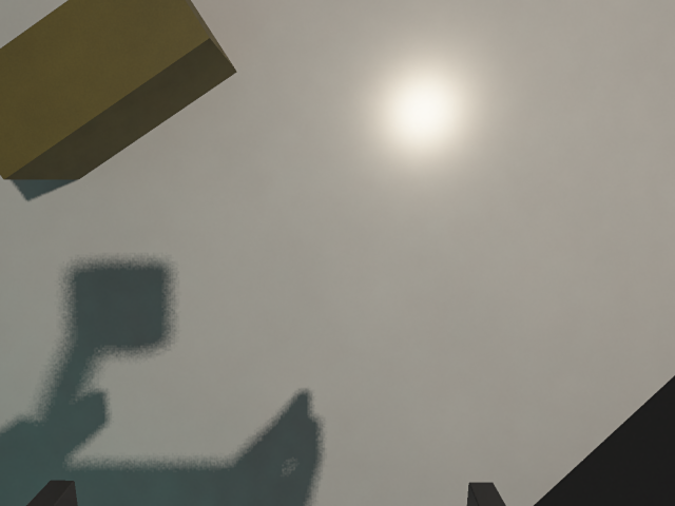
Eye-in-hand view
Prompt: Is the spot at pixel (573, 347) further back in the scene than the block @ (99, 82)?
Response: Yep

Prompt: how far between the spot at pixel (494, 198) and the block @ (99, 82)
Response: It's about 21.7 cm.

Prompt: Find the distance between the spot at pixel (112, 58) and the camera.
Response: I'd estimate 19.7 cm.

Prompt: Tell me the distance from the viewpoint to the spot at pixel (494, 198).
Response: It's roughly 27.6 cm from the lens.

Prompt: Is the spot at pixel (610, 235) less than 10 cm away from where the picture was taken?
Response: Nope

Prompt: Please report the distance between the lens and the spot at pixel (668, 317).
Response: The depth is 29.1 cm.

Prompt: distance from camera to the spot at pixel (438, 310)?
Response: Its depth is about 28.6 cm.

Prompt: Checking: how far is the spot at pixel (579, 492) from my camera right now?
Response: Close to 105.3 cm.

